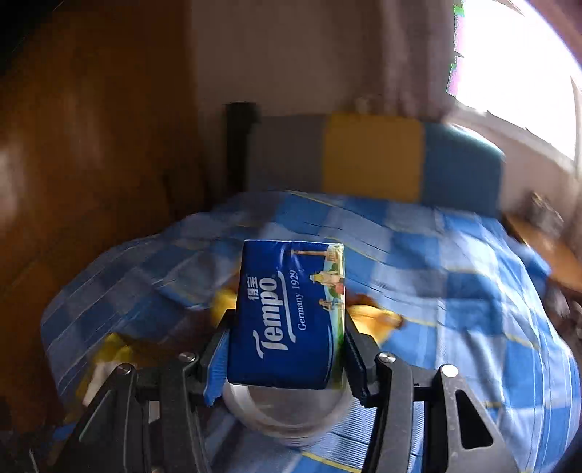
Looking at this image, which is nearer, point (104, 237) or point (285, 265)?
point (285, 265)

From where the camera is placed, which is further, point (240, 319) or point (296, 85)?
point (296, 85)

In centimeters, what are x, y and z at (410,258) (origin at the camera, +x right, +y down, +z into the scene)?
(32.8, 1.2, 52.5)

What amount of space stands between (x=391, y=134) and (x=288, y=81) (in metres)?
0.608

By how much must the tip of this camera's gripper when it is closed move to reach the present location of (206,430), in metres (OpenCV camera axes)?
(-0.126, 0.237, 0.122)

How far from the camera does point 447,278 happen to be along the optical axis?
0.427 m

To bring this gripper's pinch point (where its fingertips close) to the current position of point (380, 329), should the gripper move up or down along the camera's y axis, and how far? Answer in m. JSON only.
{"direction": "down", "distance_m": 0.075}

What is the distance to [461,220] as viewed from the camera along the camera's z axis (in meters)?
0.574

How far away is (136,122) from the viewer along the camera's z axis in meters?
0.807

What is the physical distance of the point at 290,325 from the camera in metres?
0.096

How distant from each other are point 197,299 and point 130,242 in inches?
21.94

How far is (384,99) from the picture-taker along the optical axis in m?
0.715

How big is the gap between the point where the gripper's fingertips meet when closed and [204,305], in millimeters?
396

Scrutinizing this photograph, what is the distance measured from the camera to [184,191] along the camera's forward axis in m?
1.249

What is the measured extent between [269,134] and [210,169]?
674mm

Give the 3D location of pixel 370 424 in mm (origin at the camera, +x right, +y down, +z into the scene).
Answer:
(128, 256, 247)

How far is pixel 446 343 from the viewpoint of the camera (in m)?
0.329

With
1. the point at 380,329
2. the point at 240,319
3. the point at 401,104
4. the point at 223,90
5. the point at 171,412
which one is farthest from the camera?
the point at 223,90

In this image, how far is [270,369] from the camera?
9.0 centimetres

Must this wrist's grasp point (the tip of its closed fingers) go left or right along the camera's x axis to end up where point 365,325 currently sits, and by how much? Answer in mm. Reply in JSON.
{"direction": "right", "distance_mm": 113}

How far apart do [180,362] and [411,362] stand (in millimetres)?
391

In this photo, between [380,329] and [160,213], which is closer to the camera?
[380,329]

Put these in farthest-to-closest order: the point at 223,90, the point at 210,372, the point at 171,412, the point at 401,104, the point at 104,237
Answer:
the point at 223,90 → the point at 104,237 → the point at 401,104 → the point at 210,372 → the point at 171,412

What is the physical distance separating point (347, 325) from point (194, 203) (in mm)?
1443

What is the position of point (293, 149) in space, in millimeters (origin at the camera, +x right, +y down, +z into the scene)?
(30, -432, 853)

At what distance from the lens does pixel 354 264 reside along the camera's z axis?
529 mm

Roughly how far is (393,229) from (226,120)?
96.9 cm
